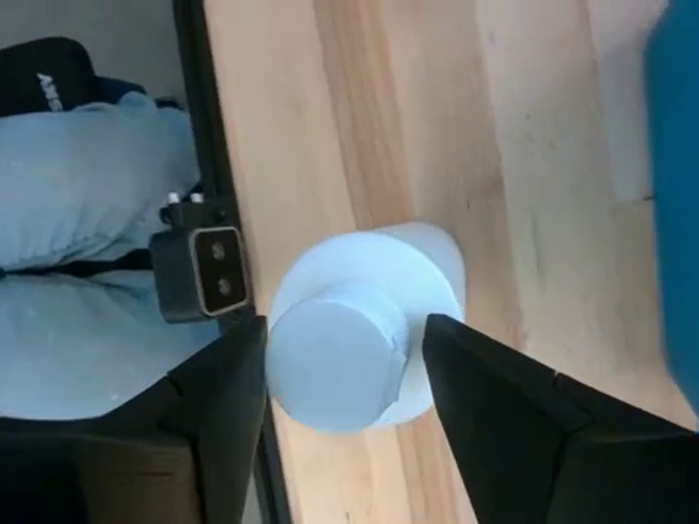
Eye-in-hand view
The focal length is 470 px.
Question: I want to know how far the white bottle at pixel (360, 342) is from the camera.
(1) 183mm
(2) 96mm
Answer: 2

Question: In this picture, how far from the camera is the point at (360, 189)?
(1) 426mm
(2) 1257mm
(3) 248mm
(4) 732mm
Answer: 3

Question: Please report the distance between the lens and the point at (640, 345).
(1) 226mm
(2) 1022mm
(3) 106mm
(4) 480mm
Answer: 1

